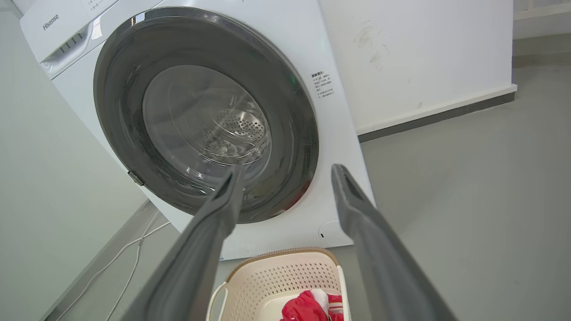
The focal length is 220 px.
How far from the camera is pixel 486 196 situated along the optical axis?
61.7 cm

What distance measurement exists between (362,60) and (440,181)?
1.771 ft

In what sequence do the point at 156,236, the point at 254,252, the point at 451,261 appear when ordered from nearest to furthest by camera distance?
the point at 451,261, the point at 254,252, the point at 156,236

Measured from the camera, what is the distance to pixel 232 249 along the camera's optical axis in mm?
725

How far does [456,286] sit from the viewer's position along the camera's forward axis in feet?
1.568

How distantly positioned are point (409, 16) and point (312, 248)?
870 millimetres

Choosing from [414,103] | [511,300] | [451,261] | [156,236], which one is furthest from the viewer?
[156,236]

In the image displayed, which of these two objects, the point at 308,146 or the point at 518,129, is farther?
the point at 518,129

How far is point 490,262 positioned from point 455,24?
2.627 ft

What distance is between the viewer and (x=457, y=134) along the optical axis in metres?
0.867

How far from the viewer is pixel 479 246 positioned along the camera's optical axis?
521 millimetres

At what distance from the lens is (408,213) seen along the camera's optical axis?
0.681 metres

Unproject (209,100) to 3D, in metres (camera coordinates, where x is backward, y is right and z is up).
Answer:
(-0.490, -0.164, 0.126)

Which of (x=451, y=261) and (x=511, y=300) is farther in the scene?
(x=451, y=261)

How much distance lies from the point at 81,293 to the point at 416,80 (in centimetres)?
179.6

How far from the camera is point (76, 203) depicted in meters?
1.027

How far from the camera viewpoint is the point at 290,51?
37.7 cm

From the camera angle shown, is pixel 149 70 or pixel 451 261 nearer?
pixel 149 70

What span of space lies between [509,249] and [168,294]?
733mm

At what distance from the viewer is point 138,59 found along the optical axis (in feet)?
1.288

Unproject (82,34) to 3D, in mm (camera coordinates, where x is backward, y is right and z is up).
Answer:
(-410, -391, 240)

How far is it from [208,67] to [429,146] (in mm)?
885

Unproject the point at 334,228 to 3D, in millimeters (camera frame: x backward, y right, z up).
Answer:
(-603, 141, -197)
